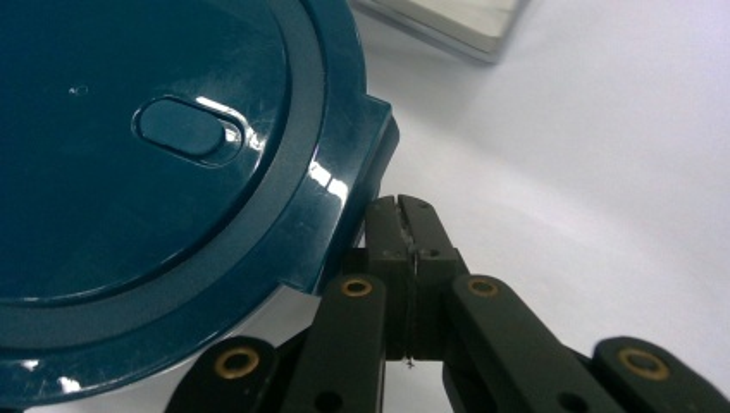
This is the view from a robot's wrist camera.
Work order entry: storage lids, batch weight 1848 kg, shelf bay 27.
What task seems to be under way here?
Possibly opening or moving a lid

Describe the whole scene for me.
A glossy dark blue, rounded plastic lid lies on the left, with a raised rim, a tab at its edge and a small oval feature on top. A black gripper with brass-coloured rings at its joints reaches in from the bottom, its closed jaws right beside the tab. The surface underneath is white, and part of a pale object shows at the top edge.

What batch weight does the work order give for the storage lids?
The batch weight is 1848 kg.

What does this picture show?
It shows a black robot-style gripper with its jaws closed next to the edge of a shiny dark blue plastic lid on a white surface.

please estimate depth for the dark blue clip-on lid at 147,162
About 0.091 meters

